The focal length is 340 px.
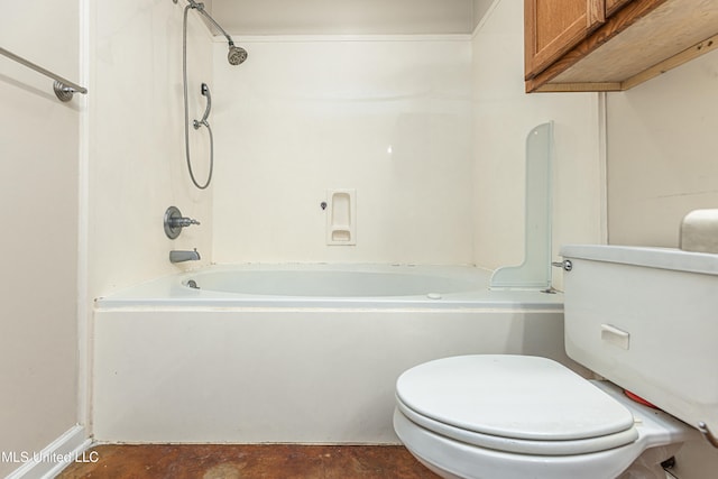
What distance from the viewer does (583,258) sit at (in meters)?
0.82

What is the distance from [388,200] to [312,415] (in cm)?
137

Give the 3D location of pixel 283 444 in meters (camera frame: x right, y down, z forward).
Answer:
(-0.24, 0.66, 1.09)

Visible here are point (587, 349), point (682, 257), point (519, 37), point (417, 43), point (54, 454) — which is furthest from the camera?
point (417, 43)

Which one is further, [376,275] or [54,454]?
[376,275]

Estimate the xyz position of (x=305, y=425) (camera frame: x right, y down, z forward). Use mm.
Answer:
(-171, 597, 1085)

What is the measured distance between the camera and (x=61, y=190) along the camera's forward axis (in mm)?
997

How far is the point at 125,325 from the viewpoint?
1.08 meters

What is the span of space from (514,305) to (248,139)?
1.80m

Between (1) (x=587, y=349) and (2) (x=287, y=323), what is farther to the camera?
(2) (x=287, y=323)

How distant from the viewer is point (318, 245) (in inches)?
83.8

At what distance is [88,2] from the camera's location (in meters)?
1.08

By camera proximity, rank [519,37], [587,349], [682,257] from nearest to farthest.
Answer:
1. [682,257]
2. [587,349]
3. [519,37]

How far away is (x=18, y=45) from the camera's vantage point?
84 centimetres

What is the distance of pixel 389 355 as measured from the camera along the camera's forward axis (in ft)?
3.53

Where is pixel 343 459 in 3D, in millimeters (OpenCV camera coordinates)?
(-46, 670, 1031)

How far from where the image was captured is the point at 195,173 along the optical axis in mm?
1962

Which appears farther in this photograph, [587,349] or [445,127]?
[445,127]

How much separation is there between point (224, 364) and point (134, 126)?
102cm

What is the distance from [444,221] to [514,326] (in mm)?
1114

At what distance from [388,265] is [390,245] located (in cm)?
14

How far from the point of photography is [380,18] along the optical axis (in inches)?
83.4

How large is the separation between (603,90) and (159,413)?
1690mm
